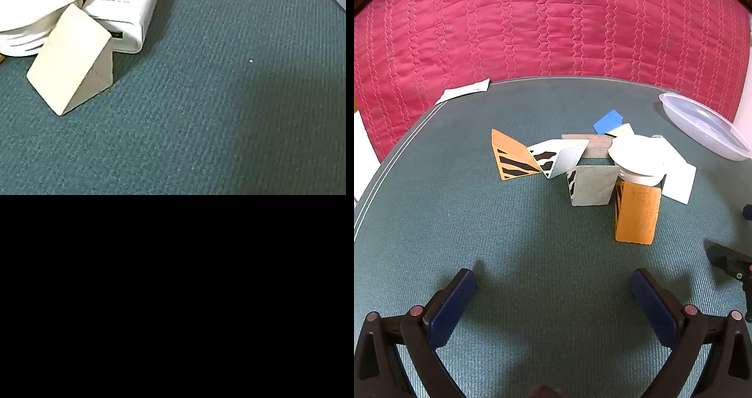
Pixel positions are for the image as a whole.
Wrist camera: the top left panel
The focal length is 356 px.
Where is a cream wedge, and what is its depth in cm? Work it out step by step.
Position in the image: (73, 60)
Edges: (44, 100), (104, 27)
Size in the image = √((104 − 44)² + (100 − 27)²) = 94 px
Actual size ≈ 3.9 cm
Depth = focal length × actual size / size in the image = 356 × 3.9 / 94 = 14.8 cm
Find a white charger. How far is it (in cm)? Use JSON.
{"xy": [125, 0], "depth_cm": 15.4}
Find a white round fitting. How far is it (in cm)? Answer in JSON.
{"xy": [27, 0], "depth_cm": 14.8}
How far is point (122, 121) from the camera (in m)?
0.14
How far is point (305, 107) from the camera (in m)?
0.14
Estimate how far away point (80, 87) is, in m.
0.14
